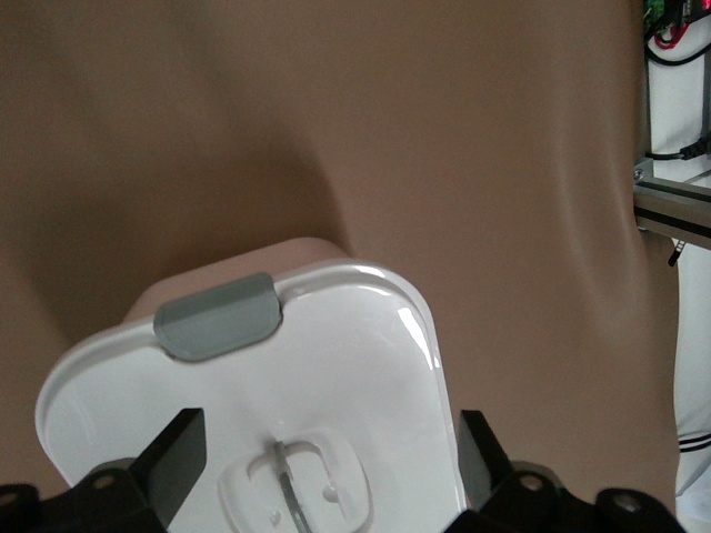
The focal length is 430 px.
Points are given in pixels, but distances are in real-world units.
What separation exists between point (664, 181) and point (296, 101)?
37.8cm

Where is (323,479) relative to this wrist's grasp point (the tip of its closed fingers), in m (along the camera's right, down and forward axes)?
(-0.014, 0.081, 0.131)

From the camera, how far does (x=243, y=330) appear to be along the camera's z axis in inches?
9.09

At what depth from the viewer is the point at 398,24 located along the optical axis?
34.0 cm

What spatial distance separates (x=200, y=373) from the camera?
0.24 m

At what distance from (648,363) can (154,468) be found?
64.1 centimetres

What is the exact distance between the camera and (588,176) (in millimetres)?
435

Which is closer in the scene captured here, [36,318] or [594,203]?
[36,318]

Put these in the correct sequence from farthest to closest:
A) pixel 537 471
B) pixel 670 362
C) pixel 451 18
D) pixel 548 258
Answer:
pixel 670 362 → pixel 548 258 → pixel 451 18 → pixel 537 471

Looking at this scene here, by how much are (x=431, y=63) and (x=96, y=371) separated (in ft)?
1.08

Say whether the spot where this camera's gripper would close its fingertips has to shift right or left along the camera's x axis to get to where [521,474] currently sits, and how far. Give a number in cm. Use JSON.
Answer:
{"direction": "right", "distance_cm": 5.2}

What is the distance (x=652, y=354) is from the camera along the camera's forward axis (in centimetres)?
56.8

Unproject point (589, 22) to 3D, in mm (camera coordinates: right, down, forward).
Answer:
(204, -220, 378)

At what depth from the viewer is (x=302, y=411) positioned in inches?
10.49

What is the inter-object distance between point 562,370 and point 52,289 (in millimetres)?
548

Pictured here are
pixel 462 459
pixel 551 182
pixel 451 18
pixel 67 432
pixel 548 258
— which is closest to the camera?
pixel 462 459

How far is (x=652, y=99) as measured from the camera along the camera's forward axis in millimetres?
440

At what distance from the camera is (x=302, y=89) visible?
0.34m

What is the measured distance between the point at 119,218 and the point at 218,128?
0.351 feet

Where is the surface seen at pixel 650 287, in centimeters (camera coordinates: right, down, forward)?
(35.2, 1.9, 51.6)

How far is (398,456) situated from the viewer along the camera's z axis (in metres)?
0.30

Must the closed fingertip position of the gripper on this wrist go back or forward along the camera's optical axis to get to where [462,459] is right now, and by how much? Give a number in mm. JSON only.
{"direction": "back", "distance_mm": 18}

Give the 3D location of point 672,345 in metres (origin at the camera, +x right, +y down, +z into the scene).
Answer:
(0.421, 0.100, 0.572)

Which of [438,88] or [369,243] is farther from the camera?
[369,243]

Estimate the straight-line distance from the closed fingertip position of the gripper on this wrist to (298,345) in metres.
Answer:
0.09

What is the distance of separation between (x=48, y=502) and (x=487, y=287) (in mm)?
413

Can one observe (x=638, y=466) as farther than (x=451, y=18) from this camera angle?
Yes
